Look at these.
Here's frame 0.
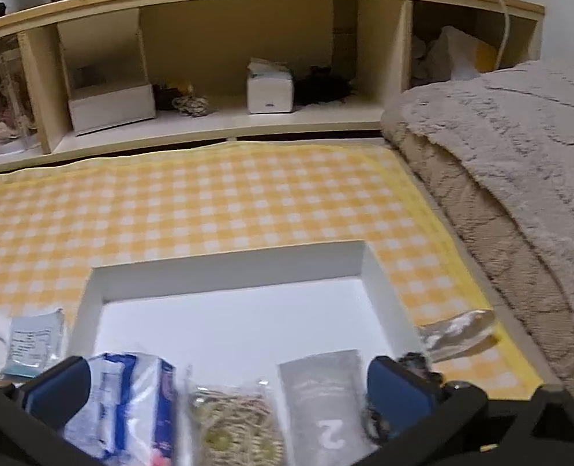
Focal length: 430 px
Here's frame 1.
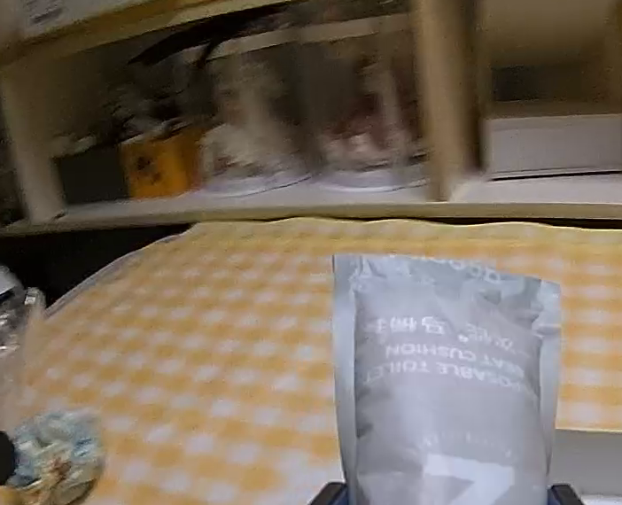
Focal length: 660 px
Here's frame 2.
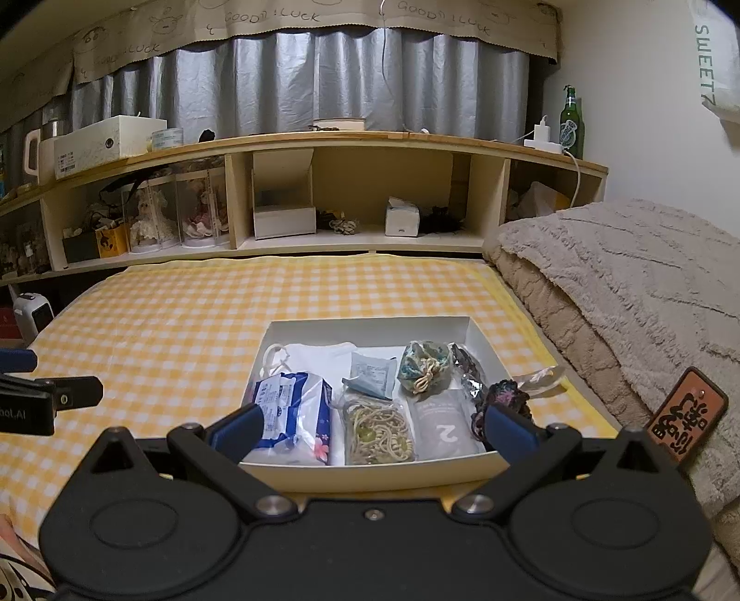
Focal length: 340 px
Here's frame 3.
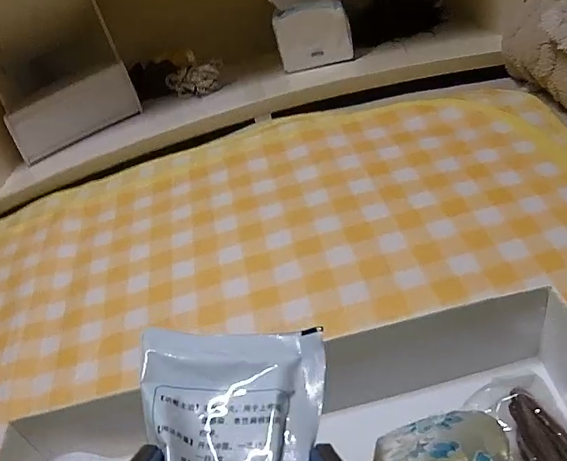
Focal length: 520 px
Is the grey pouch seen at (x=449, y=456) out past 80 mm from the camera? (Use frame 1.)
yes
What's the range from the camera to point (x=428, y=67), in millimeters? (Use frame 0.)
942
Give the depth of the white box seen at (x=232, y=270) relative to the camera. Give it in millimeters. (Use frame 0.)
477
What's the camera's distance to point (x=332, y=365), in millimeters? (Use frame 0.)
381
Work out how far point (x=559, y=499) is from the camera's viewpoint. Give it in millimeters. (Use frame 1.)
110
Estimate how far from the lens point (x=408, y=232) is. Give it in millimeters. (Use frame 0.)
579
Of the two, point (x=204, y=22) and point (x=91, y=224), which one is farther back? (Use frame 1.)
point (x=91, y=224)
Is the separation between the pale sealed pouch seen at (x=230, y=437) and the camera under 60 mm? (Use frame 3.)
no
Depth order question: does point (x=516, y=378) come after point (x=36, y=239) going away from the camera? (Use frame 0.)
no
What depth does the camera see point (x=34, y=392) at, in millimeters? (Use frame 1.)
569
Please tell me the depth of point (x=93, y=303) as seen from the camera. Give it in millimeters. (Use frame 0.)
434
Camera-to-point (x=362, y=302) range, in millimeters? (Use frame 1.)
150
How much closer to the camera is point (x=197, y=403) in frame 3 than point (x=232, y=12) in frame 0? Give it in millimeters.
734
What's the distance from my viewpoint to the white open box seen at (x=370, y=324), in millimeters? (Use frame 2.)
527
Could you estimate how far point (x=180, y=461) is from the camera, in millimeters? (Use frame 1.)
467
